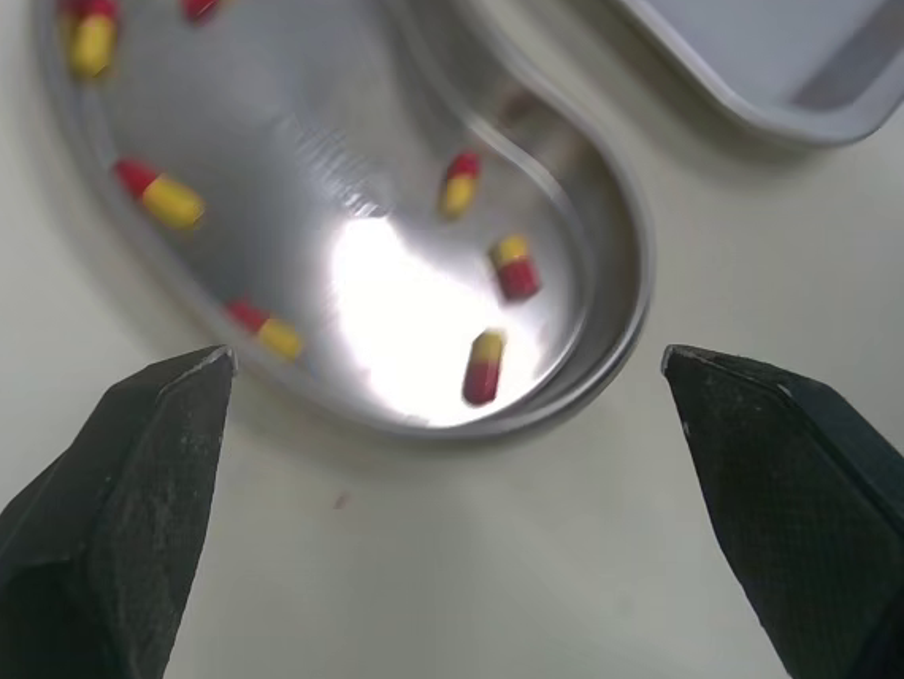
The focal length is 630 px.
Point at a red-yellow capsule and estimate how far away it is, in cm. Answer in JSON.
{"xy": [176, 207], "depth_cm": 14.9}
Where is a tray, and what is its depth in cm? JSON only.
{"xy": [317, 107], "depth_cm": 17.0}
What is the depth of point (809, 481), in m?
0.07
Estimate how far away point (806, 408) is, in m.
0.07
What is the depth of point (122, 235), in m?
0.15
